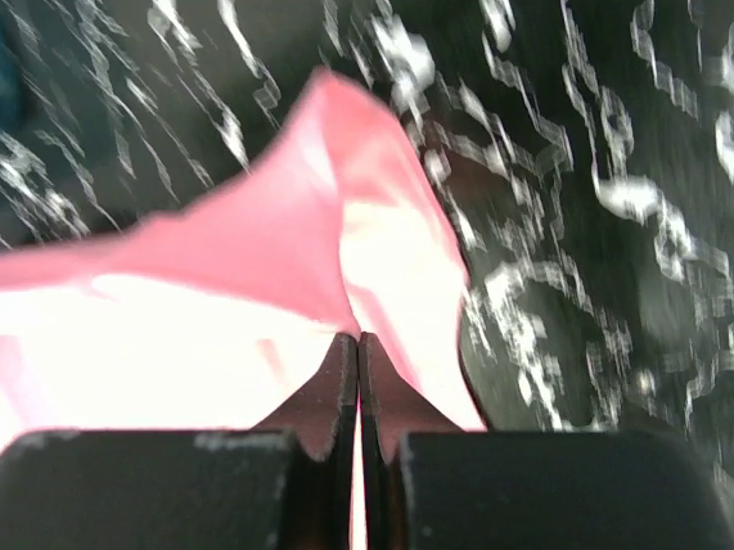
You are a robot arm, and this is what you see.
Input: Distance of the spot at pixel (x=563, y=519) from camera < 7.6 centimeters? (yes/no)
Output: Yes.
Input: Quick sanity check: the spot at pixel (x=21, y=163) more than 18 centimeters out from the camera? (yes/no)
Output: Yes.
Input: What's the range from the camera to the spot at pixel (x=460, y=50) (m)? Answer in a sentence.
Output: The estimated depth of the spot at pixel (x=460, y=50) from the camera is 0.264 meters.
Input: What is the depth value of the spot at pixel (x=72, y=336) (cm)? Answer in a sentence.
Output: The spot at pixel (x=72, y=336) lies at roughly 45.1 centimeters from the camera.
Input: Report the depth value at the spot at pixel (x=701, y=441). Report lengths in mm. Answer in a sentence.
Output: The spot at pixel (x=701, y=441) appears at a camera distance of 280 millimeters.
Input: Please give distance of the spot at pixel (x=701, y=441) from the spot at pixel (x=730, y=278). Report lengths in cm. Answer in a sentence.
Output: A straight line from the spot at pixel (x=701, y=441) to the spot at pixel (x=730, y=278) would be 9.7 centimeters long.
